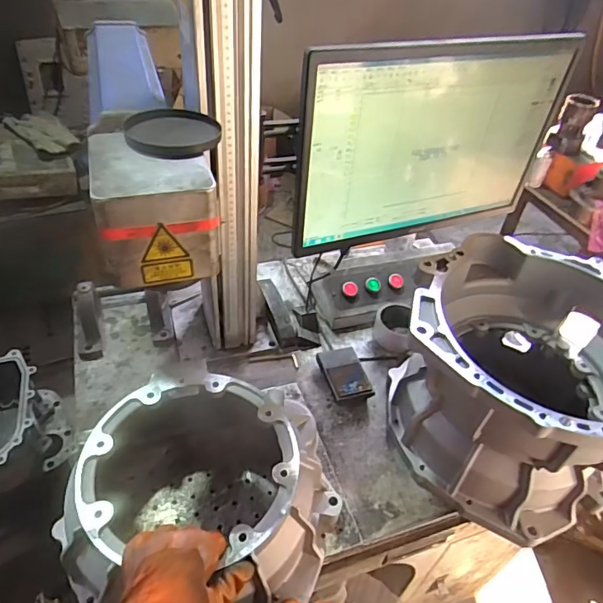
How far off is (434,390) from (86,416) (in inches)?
20.51

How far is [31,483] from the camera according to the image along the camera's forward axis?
3.175ft

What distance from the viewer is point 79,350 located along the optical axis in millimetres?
808

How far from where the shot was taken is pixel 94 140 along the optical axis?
441mm

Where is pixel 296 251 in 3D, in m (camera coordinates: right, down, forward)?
(-0.008, -0.075, 0.718)

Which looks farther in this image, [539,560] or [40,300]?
[40,300]

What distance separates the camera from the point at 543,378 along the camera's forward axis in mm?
931

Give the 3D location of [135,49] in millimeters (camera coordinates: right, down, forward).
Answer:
(-241, -364, 691)

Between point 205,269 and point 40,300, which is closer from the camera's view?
point 205,269

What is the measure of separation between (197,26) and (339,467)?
0.59 metres

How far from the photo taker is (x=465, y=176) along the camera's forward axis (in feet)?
2.53

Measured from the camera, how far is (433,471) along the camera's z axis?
68.4cm

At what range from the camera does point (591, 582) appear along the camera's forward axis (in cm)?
144.0

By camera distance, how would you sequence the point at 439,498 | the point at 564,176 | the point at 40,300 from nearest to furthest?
the point at 439,498 < the point at 40,300 < the point at 564,176

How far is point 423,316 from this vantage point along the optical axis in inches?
23.49

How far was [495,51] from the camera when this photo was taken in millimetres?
608

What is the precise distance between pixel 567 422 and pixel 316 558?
329mm

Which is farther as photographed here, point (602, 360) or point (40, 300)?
point (40, 300)

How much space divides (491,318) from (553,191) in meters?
1.57

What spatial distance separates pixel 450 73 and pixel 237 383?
1.601 ft

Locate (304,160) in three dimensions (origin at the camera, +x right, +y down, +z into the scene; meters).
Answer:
(0.004, -0.182, 0.617)

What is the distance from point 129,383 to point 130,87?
446 millimetres

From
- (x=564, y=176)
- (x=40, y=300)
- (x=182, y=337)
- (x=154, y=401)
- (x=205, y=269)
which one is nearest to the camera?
(x=205, y=269)
